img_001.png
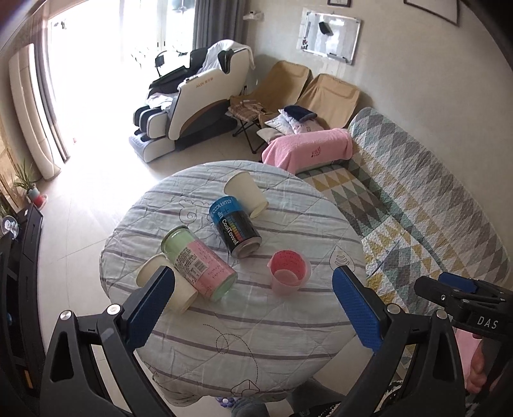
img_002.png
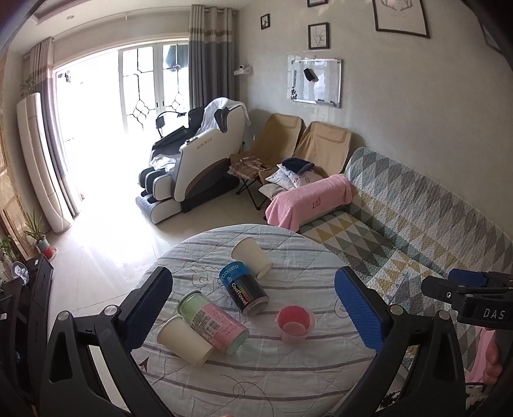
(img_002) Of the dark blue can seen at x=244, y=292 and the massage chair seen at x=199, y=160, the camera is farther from the massage chair.
